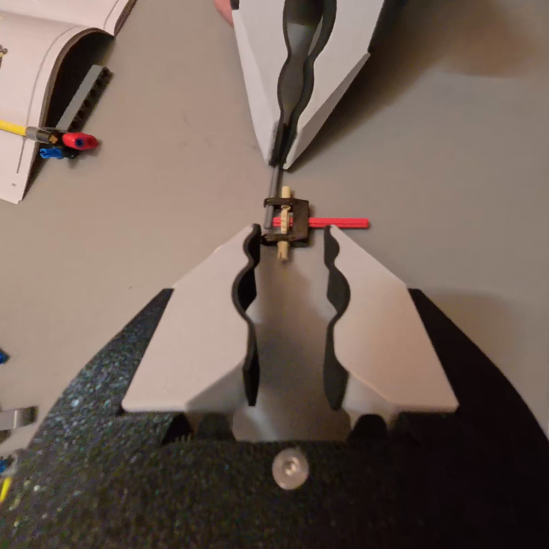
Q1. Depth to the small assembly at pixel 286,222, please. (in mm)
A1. The camera is 150 mm from the small assembly at pixel 286,222.

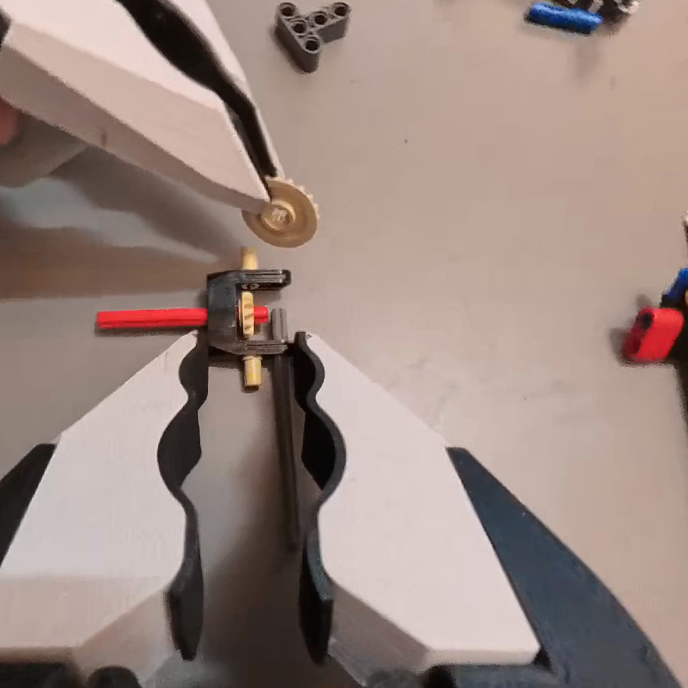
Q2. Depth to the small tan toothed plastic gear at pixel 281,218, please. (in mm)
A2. The camera is 140 mm from the small tan toothed plastic gear at pixel 281,218.

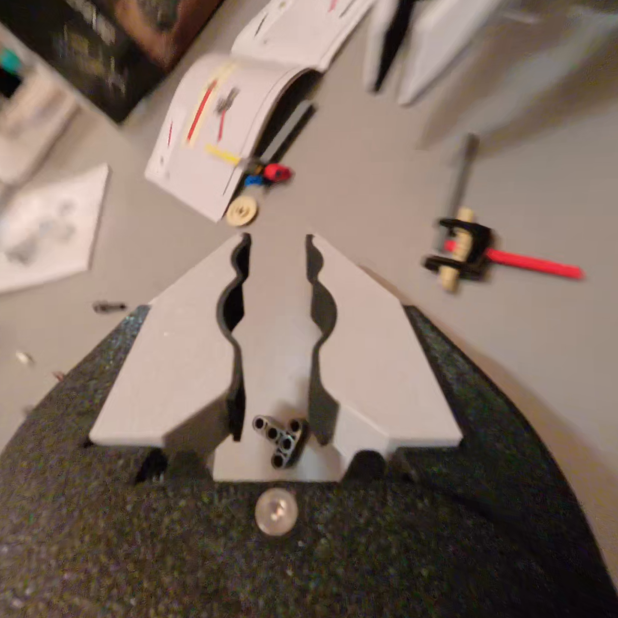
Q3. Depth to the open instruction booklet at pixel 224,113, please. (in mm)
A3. The camera is 220 mm from the open instruction booklet at pixel 224,113.

